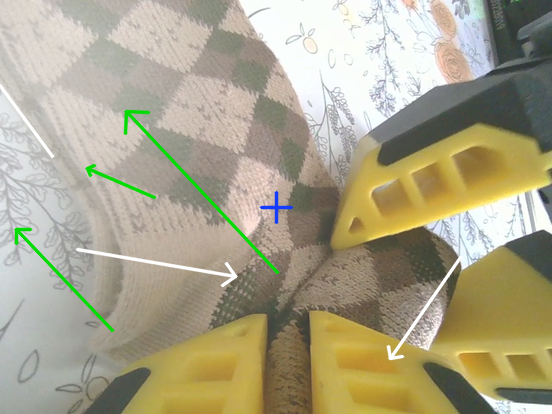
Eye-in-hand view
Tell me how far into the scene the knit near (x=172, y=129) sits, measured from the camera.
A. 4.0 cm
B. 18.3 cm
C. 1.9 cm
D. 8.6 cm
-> D
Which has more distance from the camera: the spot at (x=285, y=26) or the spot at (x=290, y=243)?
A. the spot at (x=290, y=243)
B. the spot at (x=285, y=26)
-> B
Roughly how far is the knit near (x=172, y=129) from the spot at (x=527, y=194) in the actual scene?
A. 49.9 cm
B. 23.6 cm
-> B
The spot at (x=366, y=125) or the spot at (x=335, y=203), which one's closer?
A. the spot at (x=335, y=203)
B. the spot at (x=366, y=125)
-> A
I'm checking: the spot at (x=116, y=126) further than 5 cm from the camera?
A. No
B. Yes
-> B
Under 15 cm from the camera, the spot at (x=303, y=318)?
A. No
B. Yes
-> B
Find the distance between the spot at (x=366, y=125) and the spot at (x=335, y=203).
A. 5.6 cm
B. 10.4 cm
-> A
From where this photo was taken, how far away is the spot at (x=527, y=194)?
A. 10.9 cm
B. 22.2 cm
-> B
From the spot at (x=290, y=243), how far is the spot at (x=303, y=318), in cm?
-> 2.3 cm
